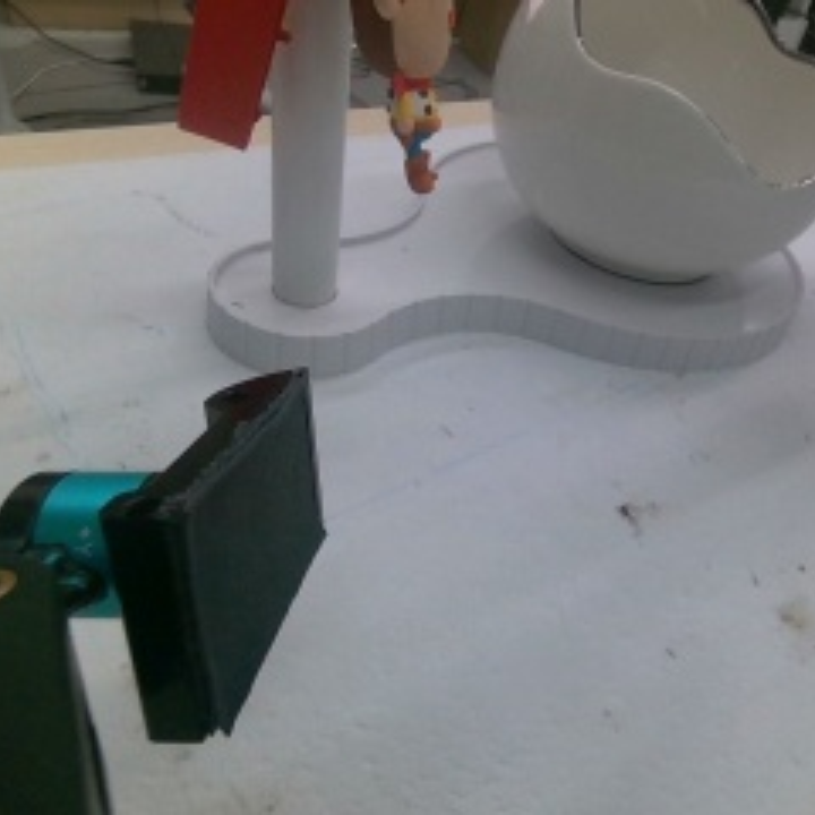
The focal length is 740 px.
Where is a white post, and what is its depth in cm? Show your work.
Position in the image: (307, 83)
Endpoints: (272, 151), (343, 155)
Apparent size = √((343 - 272)² + (155 - 151)²) = 71 px
Real size ≈ 1.9 cm
Depth = focal length × real size / apparent size = 740 × 1.9 / 71 = 19.8 cm
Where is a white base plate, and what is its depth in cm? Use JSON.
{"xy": [453, 263], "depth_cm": 27.0}
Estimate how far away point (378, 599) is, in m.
0.173
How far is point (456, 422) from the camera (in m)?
0.226
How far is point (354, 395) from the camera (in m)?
0.225
